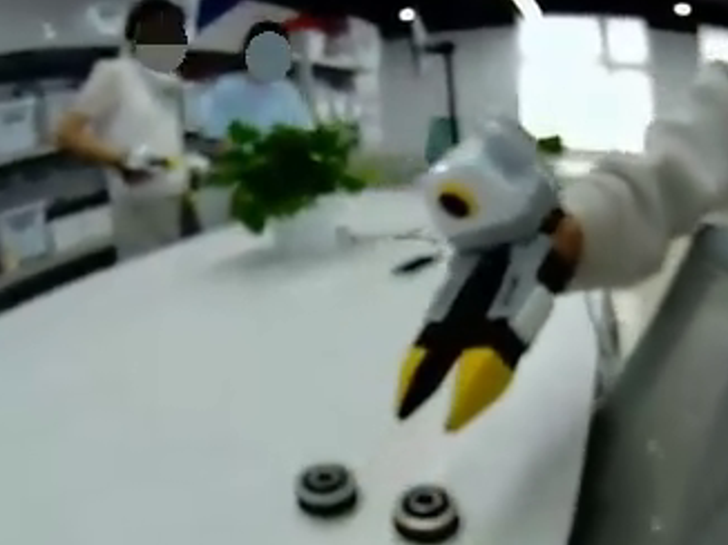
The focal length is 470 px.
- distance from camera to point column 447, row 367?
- 11.9 in
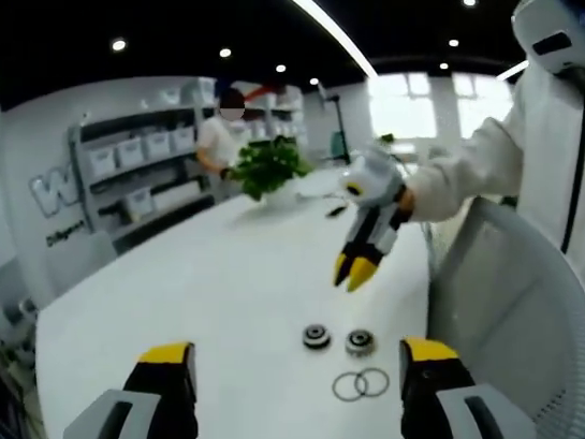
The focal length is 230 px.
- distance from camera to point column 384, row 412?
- 6.8 in
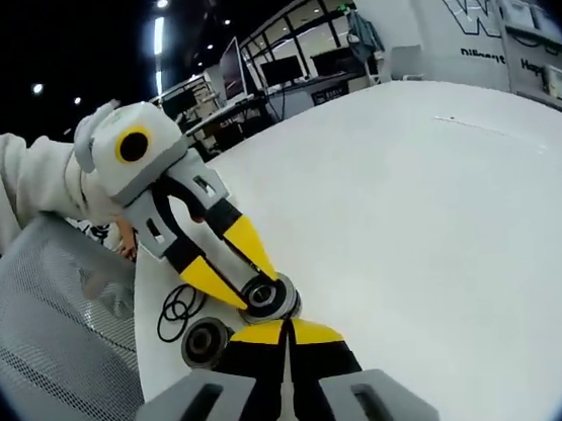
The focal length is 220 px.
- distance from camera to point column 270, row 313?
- 4.8 in
